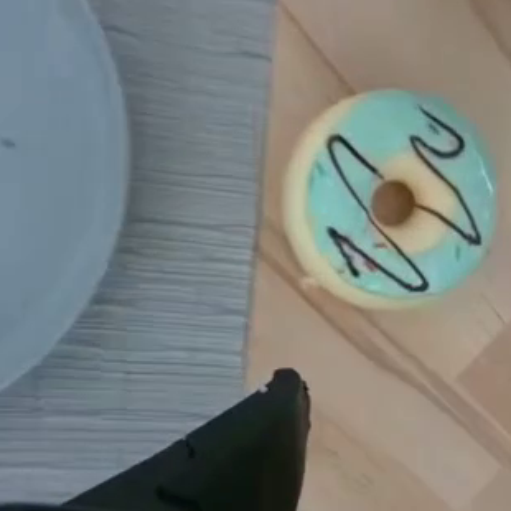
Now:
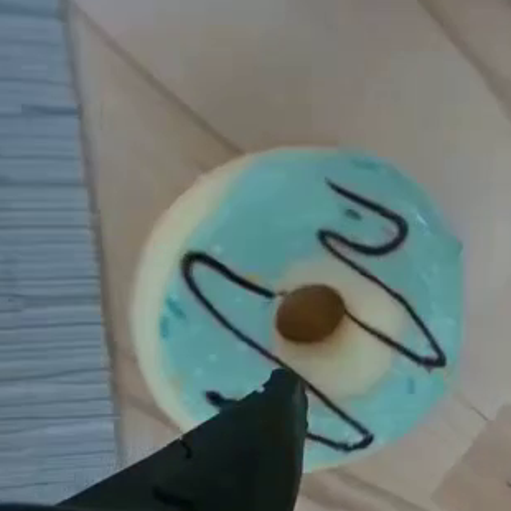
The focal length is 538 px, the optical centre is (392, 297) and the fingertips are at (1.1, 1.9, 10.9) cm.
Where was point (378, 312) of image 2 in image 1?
[440, 199]
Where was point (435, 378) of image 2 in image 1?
[473, 252]
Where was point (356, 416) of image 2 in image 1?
[419, 266]
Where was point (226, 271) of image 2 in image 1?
[353, 150]
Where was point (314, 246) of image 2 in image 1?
[407, 145]
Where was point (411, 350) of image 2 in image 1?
[459, 227]
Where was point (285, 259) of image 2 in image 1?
[388, 151]
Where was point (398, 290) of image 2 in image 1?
[454, 184]
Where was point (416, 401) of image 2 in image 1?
[459, 266]
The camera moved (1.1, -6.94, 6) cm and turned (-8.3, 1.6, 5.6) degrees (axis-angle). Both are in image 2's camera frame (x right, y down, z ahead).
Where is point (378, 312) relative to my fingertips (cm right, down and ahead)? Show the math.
Same point in image 1: (440, 199)
Lens distortion: small
Corrected for the turn = (440, 199) rotated by (8.3, -1.6, -5.6) degrees = (412, 112)
Disparity in y = 112 − 312 = -200 px
Pixels from centre = 112 − 297 = -185 px
Depth = (focal length × move down − pixels from centre × move ahead) / disparity = (538 × (-6.94) − (-185) × 6) / (-200) = (-3733.72 − (-1110)) / (-200) = -2623.72 / (-200) = 13.1 cm
Right of the camera = (x − centre x) × depth / focal length = (378 − 392) × 13.1 / 538 = -0.3 cm
Down from the camera = (y − centre y) × depth / focal length = (312 − 297) × 13.1 / 538 = 0.4 cm
From the fingertips = (right, down, depth) − fingertips = (-0.3, 0.4, 13.1) − (1.1, 1.9, 10.9) = (-1.4, -1.5, 2.2) cm
Would the fingertips close on that exact spot? no
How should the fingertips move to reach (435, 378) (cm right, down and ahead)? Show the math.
Same point in image 1: (473, 252)
Lens distortion: small
Corrected for the turn = (473, 252) rotated by (8.3, -1.6, -5.6) degrees = (451, 165)
Disparity in y = 165 − 378 = -213 px
Pixels from centre = 165 − 297 = -132 px
Depth = (focal length × move down − pixels from centre × move ahead) / disparity = (538 × (-6.94) − (-132) × 6) / (-213) = (-3733.72 − (-792)) / (-213) = -2941.72 / (-213) = 13.8 cm
Right of the camera = (x − centre x) × depth / focal length = (435 − 392) × 13.8 / 538 = 1.1 cm
Down from the camera = (y − centre y) × depth / focal length = (378 − 297) × 13.8 / 538 = 2.1 cm
From the fingertips = (right, down, depth) − fingertips = (1.1, 2.1, 13.8) − (1.1, 1.9, 10.9) = (0.0, 0.2, 2.9) cm
Would the fingertips close on that exact spot? no
